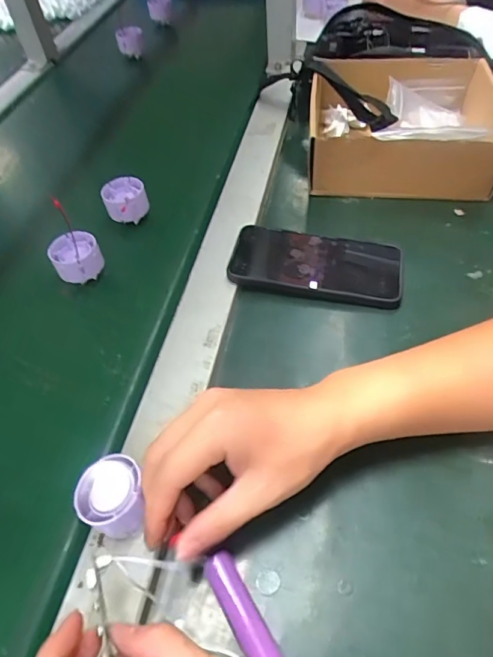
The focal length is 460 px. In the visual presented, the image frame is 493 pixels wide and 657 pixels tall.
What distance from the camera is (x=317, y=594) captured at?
284 mm

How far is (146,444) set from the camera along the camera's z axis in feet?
1.145

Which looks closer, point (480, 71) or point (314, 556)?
point (314, 556)

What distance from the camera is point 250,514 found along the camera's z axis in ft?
0.907

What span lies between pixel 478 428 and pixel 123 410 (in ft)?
0.868

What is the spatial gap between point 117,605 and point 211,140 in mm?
851

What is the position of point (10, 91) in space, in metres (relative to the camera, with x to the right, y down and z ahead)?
(-0.390, -0.392, 0.765)

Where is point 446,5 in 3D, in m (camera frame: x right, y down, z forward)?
(0.305, -0.494, 0.707)

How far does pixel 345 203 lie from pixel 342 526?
0.348 meters

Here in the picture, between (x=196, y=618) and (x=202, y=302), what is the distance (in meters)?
0.253

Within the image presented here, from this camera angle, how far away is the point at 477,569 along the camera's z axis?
288 millimetres

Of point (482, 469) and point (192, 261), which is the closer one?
point (482, 469)

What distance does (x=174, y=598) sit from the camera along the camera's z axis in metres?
0.293

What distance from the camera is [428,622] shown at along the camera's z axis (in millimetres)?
273

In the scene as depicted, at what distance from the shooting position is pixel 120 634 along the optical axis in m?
0.236

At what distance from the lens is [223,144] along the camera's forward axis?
0.954 metres

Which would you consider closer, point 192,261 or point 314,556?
point 314,556

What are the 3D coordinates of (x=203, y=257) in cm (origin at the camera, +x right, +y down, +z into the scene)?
(-4.3, -7.1, 46.3)

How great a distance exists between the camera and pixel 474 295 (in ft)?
1.406

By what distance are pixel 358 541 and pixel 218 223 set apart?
334mm

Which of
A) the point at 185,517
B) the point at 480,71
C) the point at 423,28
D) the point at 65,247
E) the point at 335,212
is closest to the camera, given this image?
the point at 185,517

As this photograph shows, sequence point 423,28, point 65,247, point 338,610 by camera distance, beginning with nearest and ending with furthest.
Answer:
1. point 338,610
2. point 65,247
3. point 423,28

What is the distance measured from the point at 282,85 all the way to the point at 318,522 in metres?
0.571
